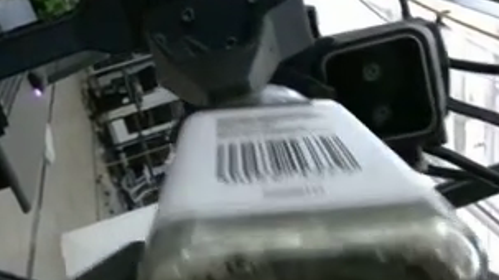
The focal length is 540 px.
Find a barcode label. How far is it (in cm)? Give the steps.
Pixel: (269, 160)
Opposite edges: (217, 164), (350, 152)
Size in the image = √((350 - 217)² + (164 - 152)²) = 134 px
True size ≈ 2.3 cm
Distance = focal length · true size / size in the image = 540 · 2.3 / 134 = 9.3 cm
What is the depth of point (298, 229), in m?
0.069
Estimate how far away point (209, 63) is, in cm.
15.6
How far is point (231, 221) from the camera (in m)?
0.071
